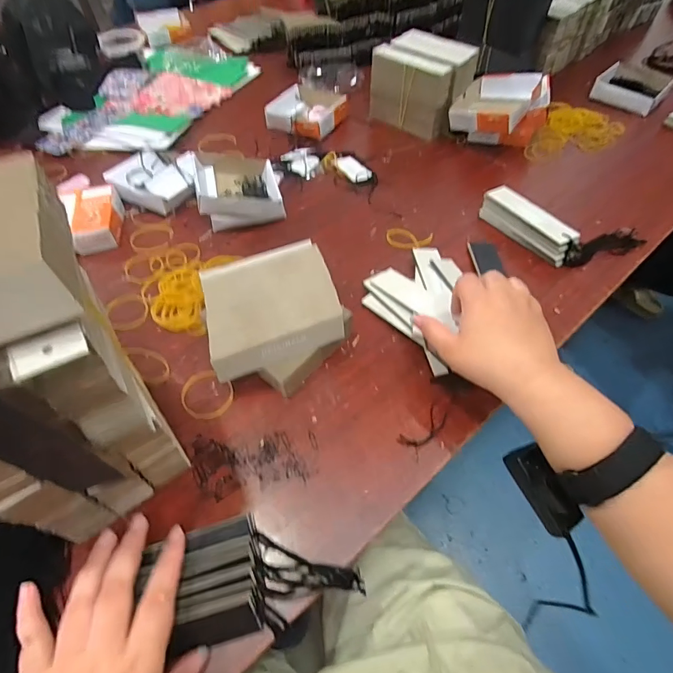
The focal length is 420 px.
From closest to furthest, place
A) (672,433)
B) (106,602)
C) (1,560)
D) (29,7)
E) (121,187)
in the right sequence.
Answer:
(106,602), (1,560), (121,187), (29,7), (672,433)

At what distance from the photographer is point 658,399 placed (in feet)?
3.660

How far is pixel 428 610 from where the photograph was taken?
16.14 inches

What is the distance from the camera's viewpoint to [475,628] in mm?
398

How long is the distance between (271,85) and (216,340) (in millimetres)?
682

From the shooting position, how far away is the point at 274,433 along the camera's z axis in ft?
1.284

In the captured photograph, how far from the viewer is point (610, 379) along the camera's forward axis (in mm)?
1203

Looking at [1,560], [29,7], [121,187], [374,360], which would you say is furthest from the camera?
[29,7]

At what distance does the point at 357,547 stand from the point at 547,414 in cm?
17.7

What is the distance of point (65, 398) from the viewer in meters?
0.223

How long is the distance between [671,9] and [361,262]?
134.3cm

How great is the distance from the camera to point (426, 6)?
87.9 centimetres

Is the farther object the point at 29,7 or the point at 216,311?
the point at 29,7

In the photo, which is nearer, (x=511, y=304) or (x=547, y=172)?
(x=511, y=304)

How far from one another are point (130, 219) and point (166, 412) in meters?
0.323

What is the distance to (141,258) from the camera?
0.536 meters

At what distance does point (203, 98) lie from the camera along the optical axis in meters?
0.789

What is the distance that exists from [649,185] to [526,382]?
1.721ft

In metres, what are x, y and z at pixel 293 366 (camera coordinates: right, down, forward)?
(-0.041, 0.029, 0.398)

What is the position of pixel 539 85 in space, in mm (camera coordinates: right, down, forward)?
(317, -393, 654)

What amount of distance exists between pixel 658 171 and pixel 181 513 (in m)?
0.809

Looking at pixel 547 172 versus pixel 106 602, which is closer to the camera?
pixel 106 602

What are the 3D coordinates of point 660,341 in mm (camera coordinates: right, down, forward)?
(1075, 18, 1387)
